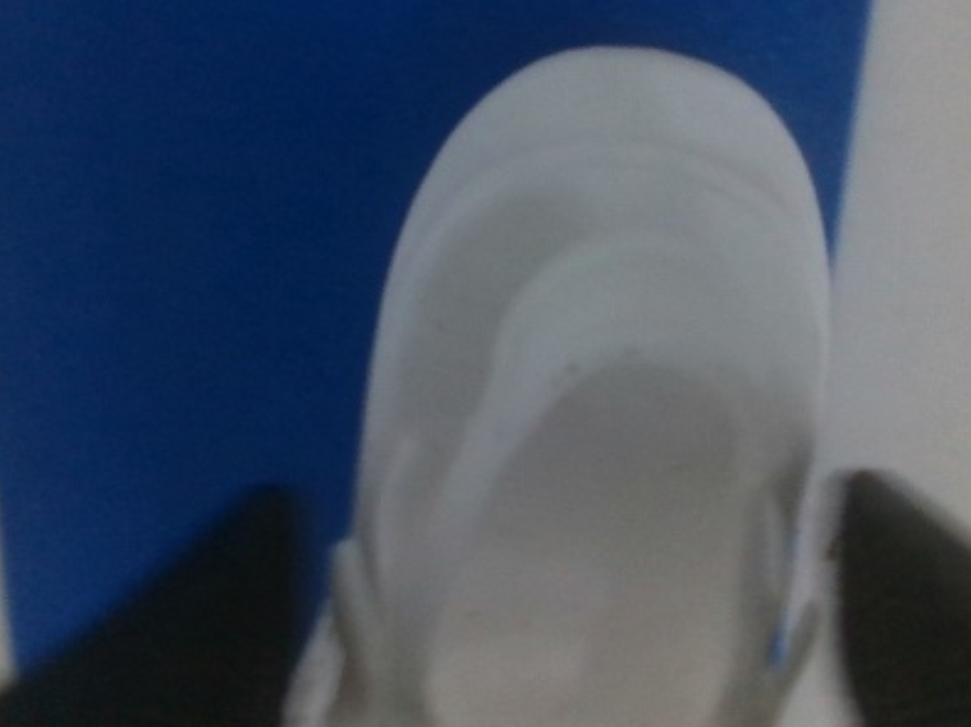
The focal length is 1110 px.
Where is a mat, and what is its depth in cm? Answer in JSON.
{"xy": [185, 163], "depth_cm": 11.3}
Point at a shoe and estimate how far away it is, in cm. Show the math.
Position in the image: (601, 310)
Endpoints: (370, 383), (819, 402)
Span in the image = √((819 − 370)² + (402 − 383)²) = 449 px
True span ≈ 4.9 cm
Distance from the camera = focal length × true span / span in the image = 1110 × 4.9 / 449 = 12.1 cm
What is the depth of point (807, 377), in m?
0.12
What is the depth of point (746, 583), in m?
0.12
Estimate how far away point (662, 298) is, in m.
0.11
